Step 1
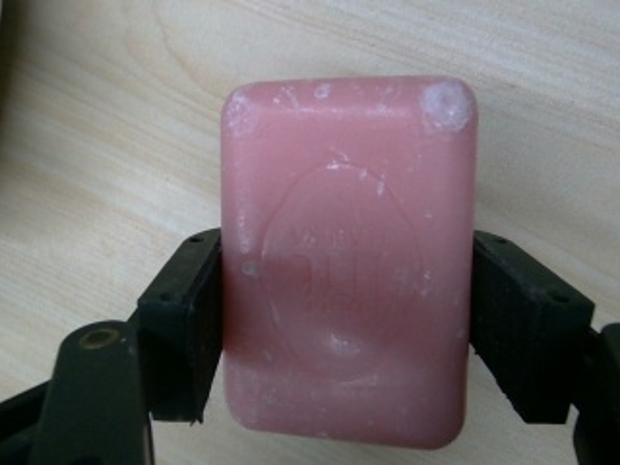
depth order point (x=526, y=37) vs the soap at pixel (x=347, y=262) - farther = point (x=526, y=37)
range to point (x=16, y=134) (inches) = 6.1
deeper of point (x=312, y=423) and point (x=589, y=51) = point (x=589, y=51)
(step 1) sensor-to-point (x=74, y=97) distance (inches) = 5.9
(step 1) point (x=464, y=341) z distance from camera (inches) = 3.3
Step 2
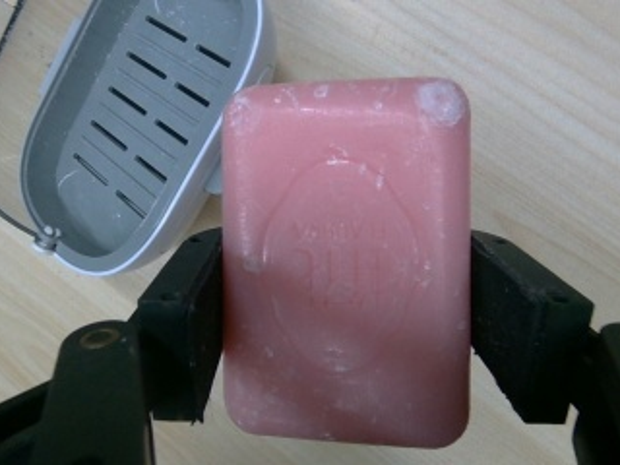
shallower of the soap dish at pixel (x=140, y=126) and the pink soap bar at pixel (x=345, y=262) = pink soap bar
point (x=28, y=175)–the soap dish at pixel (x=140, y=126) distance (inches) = 2.1
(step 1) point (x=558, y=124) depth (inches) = 4.8
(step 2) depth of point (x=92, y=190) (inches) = 6.9
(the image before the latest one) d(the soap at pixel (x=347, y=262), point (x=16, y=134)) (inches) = 5.7
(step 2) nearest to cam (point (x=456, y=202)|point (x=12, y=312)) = point (x=456, y=202)
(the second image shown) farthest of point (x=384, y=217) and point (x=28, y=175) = point (x=28, y=175)
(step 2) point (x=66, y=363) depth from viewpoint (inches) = 2.4
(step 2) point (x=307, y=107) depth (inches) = 3.2
